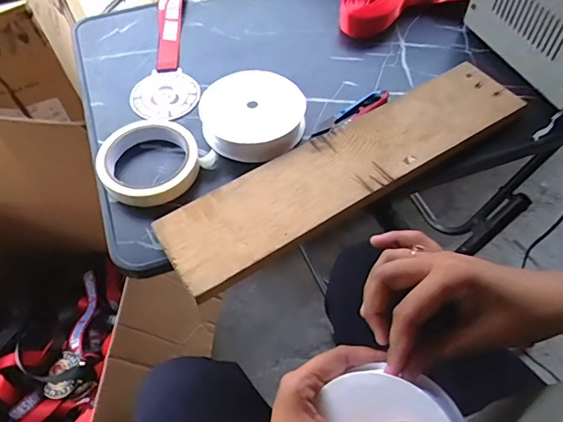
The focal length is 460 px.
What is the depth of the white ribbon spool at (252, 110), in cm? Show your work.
Endpoints: (198, 112), (306, 112)
Actual size ~ 11.4 cm
Apparent size = 306 - 198 = 108 px
Depth = focal length * actual size / apparent size = 460 * 11.4 / 108 = 48.6 cm
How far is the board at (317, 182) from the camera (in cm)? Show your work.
Endpoints: (172, 266), (496, 80)
Actual size ~ 36.3 cm
Apparent size = sqrt((496 - 172)**2 + (266 - 80)**2) = 374 px
Depth = focal length * actual size / apparent size = 460 * 36.3 / 374 = 44.6 cm
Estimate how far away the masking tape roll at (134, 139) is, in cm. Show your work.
Endpoints: (94, 164), (199, 164)
Actual size ~ 10.6 cm
Apparent size = 199 - 94 = 105 px
Depth = focal length * actual size / apparent size = 460 * 10.6 / 105 = 46.4 cm
